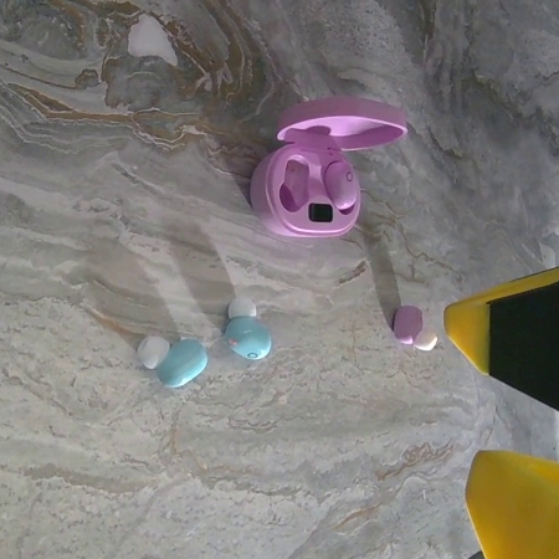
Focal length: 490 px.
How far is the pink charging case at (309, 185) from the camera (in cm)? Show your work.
Physical size ≈ 6.3 cm
Opposite edges: (281, 235), (358, 98)
Size in the image = √((358 − 281)² + (235 − 98)²) = 157 px
Depth = focal length × physical size / size in the image = 490 × 6.3 / 157 = 19.7 cm
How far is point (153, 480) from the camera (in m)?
0.19
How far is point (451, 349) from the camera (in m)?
0.31
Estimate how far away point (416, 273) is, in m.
0.29
